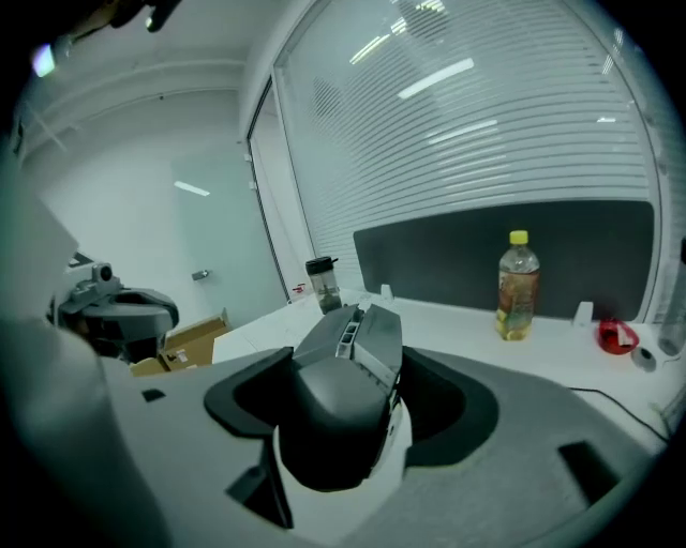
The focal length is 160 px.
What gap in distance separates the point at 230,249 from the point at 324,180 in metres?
1.364

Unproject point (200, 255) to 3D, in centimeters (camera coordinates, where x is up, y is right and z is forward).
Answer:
(13.8, -145.2, 131.8)

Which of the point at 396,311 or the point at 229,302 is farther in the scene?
the point at 229,302

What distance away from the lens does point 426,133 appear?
0.316 m

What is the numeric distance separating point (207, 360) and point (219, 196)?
157.4cm

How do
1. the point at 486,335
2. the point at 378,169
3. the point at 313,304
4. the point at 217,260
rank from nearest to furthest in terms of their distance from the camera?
the point at 486,335, the point at 378,169, the point at 313,304, the point at 217,260

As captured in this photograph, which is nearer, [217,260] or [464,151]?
[464,151]

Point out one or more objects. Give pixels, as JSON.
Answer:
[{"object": "mouse", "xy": [345, 384]}]

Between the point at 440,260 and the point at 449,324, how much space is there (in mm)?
162

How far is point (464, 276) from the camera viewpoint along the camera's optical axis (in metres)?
0.341

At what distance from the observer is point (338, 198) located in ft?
2.091

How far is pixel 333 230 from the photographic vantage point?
2.367 ft

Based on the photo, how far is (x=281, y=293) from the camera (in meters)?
1.745

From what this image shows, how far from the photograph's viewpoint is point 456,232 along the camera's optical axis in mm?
327

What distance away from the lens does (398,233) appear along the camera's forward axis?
0.448 m

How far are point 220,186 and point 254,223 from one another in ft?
1.834

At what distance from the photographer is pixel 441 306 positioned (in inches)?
16.24

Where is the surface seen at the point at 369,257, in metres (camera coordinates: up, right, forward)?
(0.040, 0.088, 0.563)
